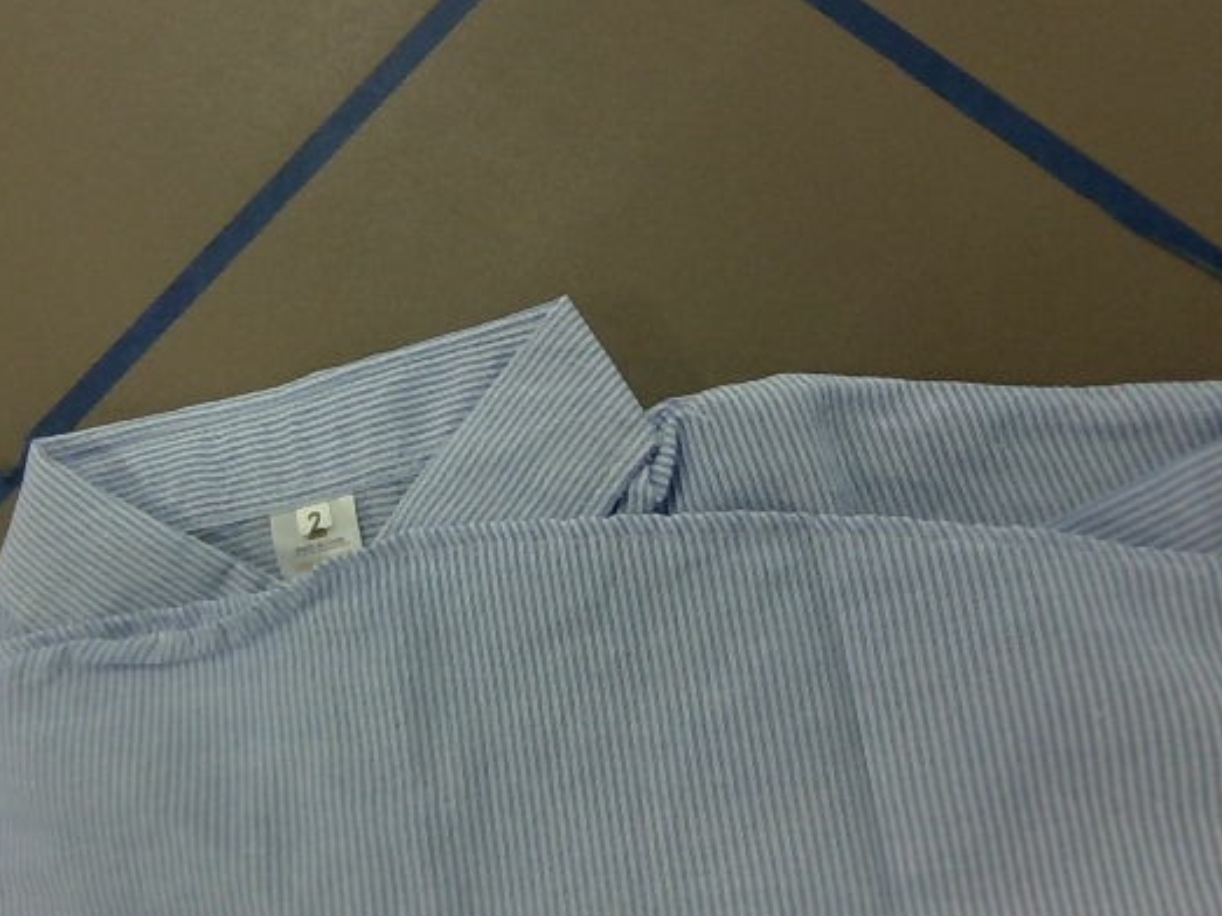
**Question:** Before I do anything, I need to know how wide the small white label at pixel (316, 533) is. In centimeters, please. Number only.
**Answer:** 1.6

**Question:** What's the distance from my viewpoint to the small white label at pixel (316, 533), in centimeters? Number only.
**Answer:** 29.8

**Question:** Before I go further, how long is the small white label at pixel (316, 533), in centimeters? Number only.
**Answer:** 2.4

